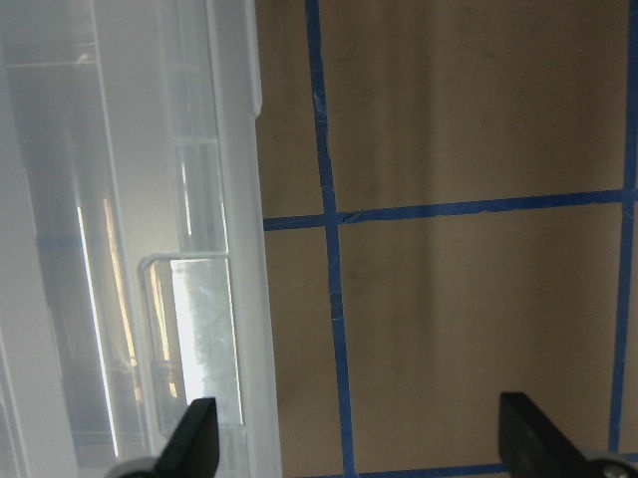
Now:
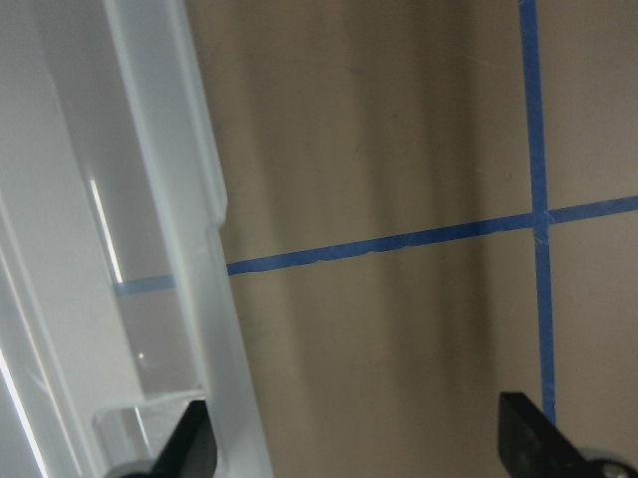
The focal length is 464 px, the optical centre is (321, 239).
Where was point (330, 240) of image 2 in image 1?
[450, 198]
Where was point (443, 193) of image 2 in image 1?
[550, 165]
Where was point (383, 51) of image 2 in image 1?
[516, 41]
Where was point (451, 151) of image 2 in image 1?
[561, 130]
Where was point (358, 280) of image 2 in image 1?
[469, 235]
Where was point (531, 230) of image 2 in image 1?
[620, 205]
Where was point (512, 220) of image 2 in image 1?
[605, 194]
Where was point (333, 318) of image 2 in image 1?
[443, 268]
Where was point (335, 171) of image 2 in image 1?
[463, 138]
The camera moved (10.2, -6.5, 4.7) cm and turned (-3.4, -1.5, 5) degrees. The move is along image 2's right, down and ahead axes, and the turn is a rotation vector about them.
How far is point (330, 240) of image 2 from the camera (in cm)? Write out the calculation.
Same point in image 1: (450, 198)
Lens distortion: small
Corrected for the turn = (450, 198) rotated by (3.4, 1.5, -5) degrees = (459, 158)
Disparity in x = 459 - 330 = 129 px
Pixels from centre = 459 - 321 = 138 px
Depth = (focal length * move right - pixels from centre * move ahead) / disparity = (464 * 10.2 - 138 * 4.7) / 129 = (4732.8 - 648.6) / 129 = 4084.2 / 129 = 31.7 cm
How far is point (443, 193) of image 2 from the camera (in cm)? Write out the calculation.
Same point in image 1: (550, 165)
Lens distortion: small
Corrected for the turn = (550, 165) rotated by (3.4, 1.5, -5) degrees = (560, 114)
Disparity in x = 560 - 443 = 117 px
Pixels from centre = 560 - 321 = 239 px
Depth = (focal length * move right - pixels from centre * move ahead) / disparity = (464 * 10.2 - 239 * 4.7) / 117 = (4732.8 - 1123.3) / 117 = 3609.5 / 117 = 30.9 cm
